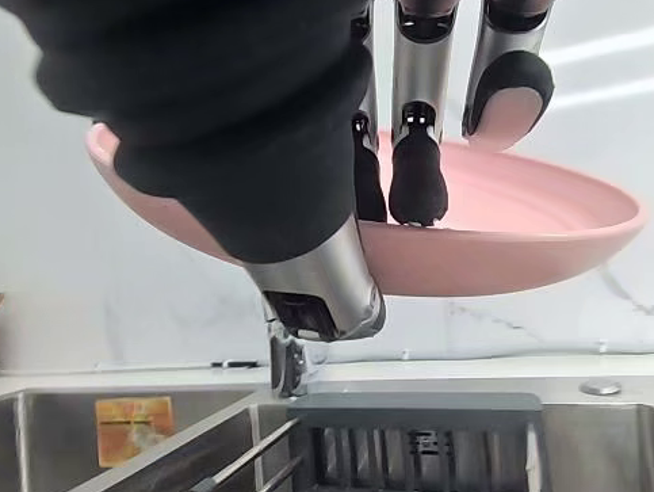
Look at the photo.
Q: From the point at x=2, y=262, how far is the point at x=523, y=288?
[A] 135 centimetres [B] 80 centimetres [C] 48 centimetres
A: [B]
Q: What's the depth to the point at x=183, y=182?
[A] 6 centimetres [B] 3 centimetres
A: [A]
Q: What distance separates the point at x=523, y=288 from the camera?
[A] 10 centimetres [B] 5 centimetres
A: [A]
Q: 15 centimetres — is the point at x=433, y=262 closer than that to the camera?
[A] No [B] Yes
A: [B]
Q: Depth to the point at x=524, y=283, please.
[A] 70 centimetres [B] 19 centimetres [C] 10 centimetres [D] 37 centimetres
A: [C]
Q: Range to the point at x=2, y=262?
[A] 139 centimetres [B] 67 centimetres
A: [B]
